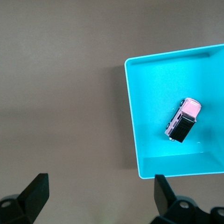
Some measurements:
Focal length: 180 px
What advance is still needed to bring the fingertips level with the jeep at column 183, row 119? Reply in plain English.
The jeep at column 183, row 119: 32.5 cm.

What lateral offset separates the jeep at column 183, row 119 from the gripper's fingertips? Reply in plain English.
My estimate is 19.7 cm to the right.

What left/right and up/down correction puts the bin at column 151, row 107 dead ahead of the jaws? Reply in plain English.
Roughly 12.4 cm to the right and 3.1 cm up.

What's the approach-axis offset to the bin at column 151, row 107 from the fingertips? Reply in plain English.
Still 38.7 cm.

vertical offset of the jeep at column 183, row 119 from the tool axis in the gripper frame? Reply in plain English.
Target offset 0.3 cm up.

